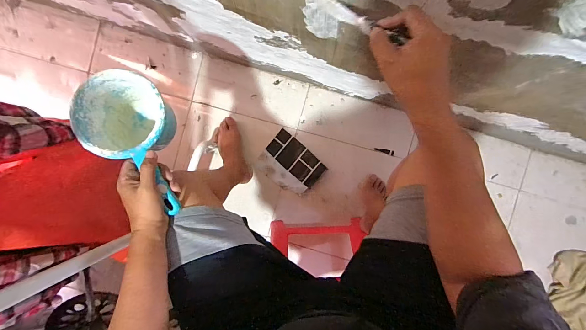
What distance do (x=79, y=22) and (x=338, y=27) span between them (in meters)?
1.043

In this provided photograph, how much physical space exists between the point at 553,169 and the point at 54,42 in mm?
1852

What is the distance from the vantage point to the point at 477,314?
0.307 metres

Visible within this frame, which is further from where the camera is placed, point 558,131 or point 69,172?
point 558,131

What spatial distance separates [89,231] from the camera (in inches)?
23.91

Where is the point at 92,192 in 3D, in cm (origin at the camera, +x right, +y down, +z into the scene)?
(-45.3, 6.2, 62.2)

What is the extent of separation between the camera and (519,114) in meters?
0.690

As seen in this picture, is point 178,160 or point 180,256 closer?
point 180,256

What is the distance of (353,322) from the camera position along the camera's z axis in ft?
1.387

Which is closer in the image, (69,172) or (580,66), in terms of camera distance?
(580,66)

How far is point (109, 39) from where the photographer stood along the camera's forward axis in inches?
40.53

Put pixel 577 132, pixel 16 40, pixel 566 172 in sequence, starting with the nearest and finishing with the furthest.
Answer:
pixel 577 132
pixel 566 172
pixel 16 40

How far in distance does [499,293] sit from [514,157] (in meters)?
0.856

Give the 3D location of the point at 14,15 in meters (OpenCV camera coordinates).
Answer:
(-1.051, -0.566, 1.040)

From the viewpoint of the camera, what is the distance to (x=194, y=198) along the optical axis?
1.633ft

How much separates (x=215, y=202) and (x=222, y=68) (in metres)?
0.615

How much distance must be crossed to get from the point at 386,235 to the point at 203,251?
31.0 cm

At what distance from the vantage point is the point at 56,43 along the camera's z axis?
1036mm

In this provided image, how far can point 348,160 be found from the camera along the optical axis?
966mm

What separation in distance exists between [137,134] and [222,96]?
47.4 centimetres

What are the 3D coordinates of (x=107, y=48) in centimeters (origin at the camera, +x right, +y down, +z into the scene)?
(-69.6, -43.8, 103.4)

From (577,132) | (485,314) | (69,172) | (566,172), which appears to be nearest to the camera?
(485,314)

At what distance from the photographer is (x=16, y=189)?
19.05 inches
